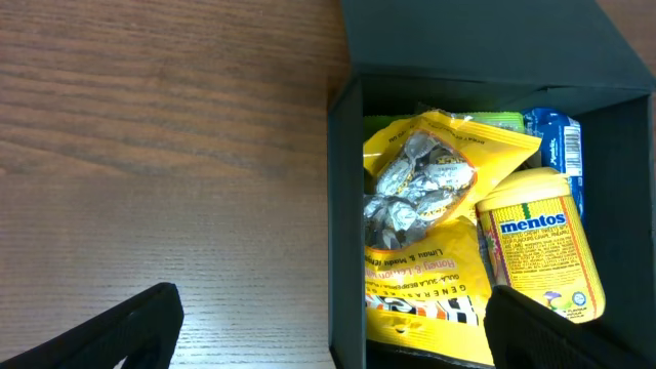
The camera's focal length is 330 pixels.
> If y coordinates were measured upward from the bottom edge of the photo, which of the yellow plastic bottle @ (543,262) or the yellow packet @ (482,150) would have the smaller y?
The yellow plastic bottle
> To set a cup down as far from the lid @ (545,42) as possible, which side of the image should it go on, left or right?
Left
